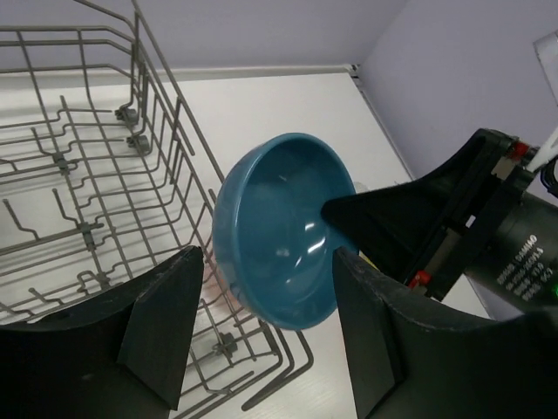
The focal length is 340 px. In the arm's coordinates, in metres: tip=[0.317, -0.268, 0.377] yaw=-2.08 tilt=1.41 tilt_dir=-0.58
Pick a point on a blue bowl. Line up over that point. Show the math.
Blue bowl: at (274, 243)
Going straight down, the gripper lands at: (174, 349)
Offset right in the picture ≈ 0.028 m
Offset up in the picture ≈ 0.035 m
Picture right, in the arm's axes = (cos(yaw), sin(yaw)) = (cos(-2.08), sin(-2.08)) = (-0.487, -0.873)
Picture up, in the arm's axes = (-sin(yaw), cos(yaw)) = (0.873, -0.487)
Move = offset right × picture right + offset up × picture up = 0.028 × (-0.487, -0.873) + 0.035 × (0.873, -0.487) = (0.017, -0.041) m
New position = tip + move = (0.317, -0.268) + (0.017, -0.041) = (0.334, -0.309) m
Distance to move = √(0.017² + (-0.041)²) = 0.044 m
Lined up before moving (within 0.02 m)? 0.044 ≥ 0.02, so no
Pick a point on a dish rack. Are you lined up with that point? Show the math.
Dish rack: at (109, 168)
Going straight down, the gripper lands at: (174, 349)
Offset right in the picture ≈ -0.126 m
Offset up in the picture ≈ 0.236 m
Picture right, in the arm's axes = (cos(yaw), sin(yaw)) = (cos(-2.08), sin(-2.08)) = (-0.487, -0.873)
Picture up, in the arm's axes = (-sin(yaw), cos(yaw)) = (0.873, -0.487)
Move = offset right × picture right + offset up × picture up = -0.126 × (-0.487, -0.873) + 0.236 × (0.873, -0.487) = (0.267, -0.005) m
New position = tip + move = (0.317, -0.268) + (0.267, -0.005) = (0.584, -0.273) m
Distance to move = √(0.267² + (-0.005)²) = 0.267 m
Lined up (within 0.02 m)? 0.267 ≥ 0.02, so no
